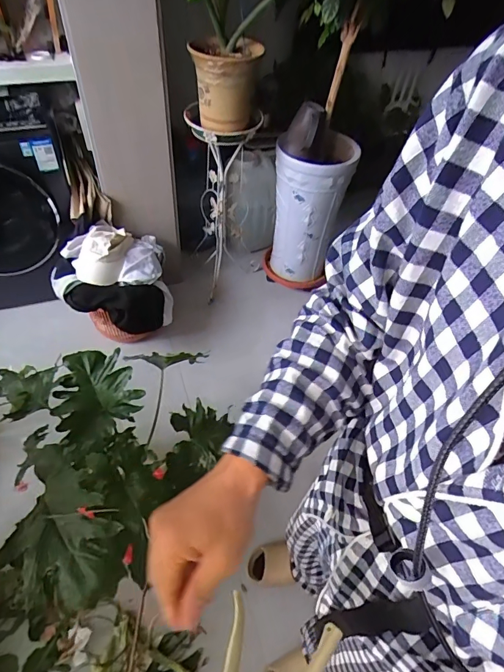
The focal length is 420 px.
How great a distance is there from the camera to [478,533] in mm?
247

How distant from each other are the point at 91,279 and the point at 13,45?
687mm

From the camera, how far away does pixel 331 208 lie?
66.91 inches

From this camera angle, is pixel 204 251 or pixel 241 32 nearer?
pixel 241 32

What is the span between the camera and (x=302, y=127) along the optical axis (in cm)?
147.6

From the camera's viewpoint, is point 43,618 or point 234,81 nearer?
point 43,618

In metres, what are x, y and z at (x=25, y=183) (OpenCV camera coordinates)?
(-0.782, -0.527, 1.447)

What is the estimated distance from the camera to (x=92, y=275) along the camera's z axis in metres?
1.457

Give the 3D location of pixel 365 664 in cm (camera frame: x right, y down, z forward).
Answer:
(15.9, 46.2, 57.8)

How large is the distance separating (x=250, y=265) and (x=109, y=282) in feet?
2.553

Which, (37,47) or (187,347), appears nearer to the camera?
(37,47)

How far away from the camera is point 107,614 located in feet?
3.611

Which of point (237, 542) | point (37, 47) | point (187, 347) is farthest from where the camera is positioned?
point (187, 347)

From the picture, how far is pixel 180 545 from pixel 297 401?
15.4 centimetres

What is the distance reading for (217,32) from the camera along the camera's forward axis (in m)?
1.405

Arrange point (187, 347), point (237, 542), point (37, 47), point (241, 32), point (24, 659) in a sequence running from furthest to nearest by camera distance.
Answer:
1. point (187, 347)
2. point (241, 32)
3. point (37, 47)
4. point (24, 659)
5. point (237, 542)

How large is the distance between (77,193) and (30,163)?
0.196 metres

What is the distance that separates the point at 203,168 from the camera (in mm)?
1696

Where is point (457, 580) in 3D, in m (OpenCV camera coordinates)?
(0.135, 0.162, 0.274)

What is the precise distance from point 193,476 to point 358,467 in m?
0.650

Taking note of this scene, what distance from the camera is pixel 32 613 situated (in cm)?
110.6

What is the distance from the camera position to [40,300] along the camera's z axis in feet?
5.978

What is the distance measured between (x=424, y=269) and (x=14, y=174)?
1.508 metres
